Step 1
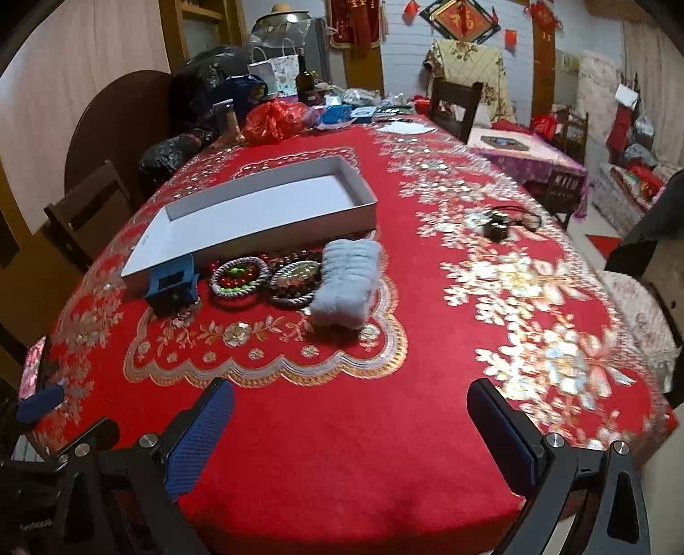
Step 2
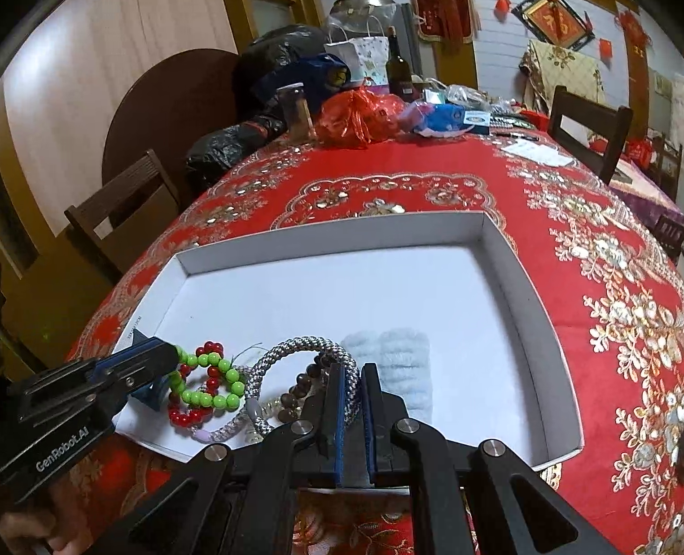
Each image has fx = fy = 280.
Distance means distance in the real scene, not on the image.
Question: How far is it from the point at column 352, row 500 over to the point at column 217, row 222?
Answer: 42.0 centimeters

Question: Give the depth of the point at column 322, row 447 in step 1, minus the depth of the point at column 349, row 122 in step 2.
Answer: -40.0 centimeters

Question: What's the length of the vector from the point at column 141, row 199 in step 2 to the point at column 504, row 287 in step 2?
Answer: 99.5 centimeters

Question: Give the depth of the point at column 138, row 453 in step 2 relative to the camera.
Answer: 14.1 centimeters

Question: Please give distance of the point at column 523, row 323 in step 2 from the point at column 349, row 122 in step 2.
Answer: 55.7 centimeters

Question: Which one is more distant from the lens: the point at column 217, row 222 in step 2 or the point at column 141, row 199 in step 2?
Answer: The point at column 141, row 199 in step 2

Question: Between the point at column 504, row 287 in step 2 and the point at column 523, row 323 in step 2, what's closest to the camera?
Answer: The point at column 523, row 323 in step 2

